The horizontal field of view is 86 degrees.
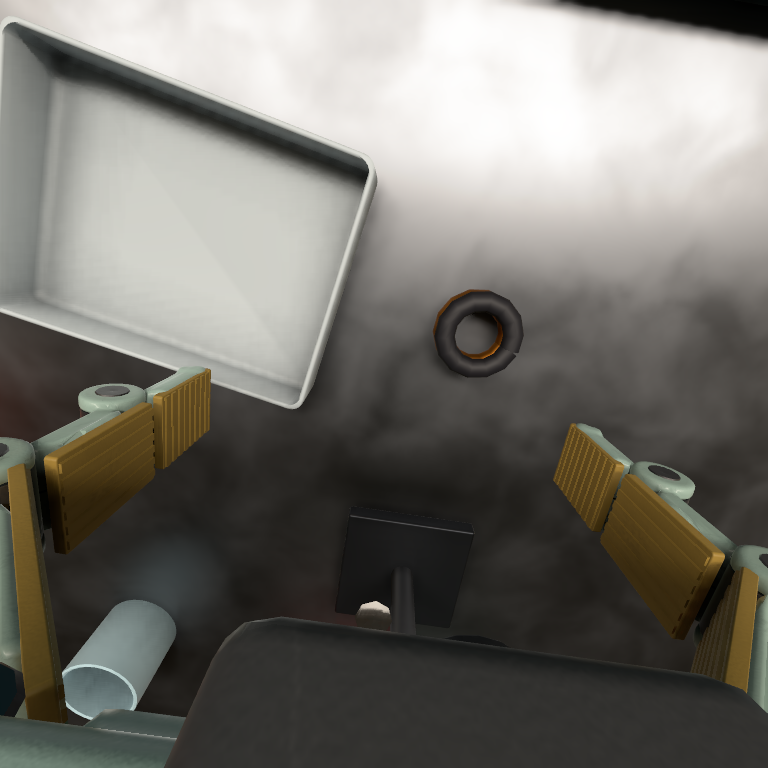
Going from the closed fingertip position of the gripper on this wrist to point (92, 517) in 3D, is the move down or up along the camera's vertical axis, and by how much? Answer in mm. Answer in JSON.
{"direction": "down", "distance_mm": 21}

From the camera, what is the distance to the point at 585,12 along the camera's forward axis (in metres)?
0.205

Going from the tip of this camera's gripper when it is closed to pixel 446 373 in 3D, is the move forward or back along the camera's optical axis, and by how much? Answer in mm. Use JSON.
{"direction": "forward", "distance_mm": 60}

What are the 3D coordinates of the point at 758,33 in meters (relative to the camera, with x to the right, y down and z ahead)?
(0.189, -0.176, 0.206)

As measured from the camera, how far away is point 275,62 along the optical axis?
215mm

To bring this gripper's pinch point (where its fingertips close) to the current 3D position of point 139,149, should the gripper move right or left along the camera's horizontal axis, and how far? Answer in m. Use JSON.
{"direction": "left", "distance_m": 0.137}

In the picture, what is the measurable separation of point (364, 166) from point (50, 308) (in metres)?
0.204

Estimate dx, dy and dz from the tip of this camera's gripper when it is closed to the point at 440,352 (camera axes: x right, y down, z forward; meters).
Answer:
(0.031, -0.039, 0.034)

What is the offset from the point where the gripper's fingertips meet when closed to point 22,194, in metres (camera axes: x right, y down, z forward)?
(-0.196, -0.122, 0.016)

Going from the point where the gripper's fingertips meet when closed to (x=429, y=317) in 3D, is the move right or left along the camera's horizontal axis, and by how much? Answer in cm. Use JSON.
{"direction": "right", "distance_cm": 2.6}

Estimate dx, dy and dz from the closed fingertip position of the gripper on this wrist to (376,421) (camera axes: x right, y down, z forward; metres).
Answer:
(-0.007, 0.005, 0.072)

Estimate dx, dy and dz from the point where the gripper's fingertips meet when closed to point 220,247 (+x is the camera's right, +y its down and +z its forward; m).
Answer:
(-0.098, -0.101, 0.036)

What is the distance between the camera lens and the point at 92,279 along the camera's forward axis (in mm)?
248

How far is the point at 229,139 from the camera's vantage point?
223 millimetres

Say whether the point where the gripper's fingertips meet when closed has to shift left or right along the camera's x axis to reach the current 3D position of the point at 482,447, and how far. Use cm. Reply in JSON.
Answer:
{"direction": "right", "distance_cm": 6.6}

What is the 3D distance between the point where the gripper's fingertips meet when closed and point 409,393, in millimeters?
68

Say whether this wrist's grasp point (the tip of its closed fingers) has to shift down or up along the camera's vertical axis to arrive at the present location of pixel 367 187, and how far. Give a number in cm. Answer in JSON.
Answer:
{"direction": "up", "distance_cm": 11.7}

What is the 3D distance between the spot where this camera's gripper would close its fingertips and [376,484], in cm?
10.1

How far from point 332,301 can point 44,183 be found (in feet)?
0.583

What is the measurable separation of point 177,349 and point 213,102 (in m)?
0.136
